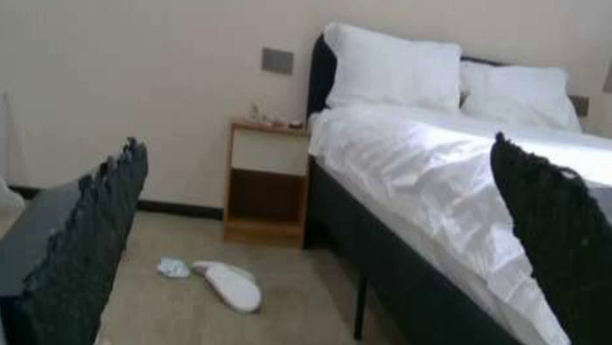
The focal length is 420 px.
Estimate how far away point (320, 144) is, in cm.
183.6
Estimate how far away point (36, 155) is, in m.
2.123
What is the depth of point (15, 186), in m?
2.122
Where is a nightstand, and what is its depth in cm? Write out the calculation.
Location: (265, 211)
Endpoints: (227, 179), (307, 186)
Size in the image = sqrt((307 - 227)^2 + (186 - 179)^2) = 80 px
Physical size ≈ 39.6 cm
Distance from the camera = focal length * physical size / size in the image = 420 * 39.6 / 80 = 207.9 cm
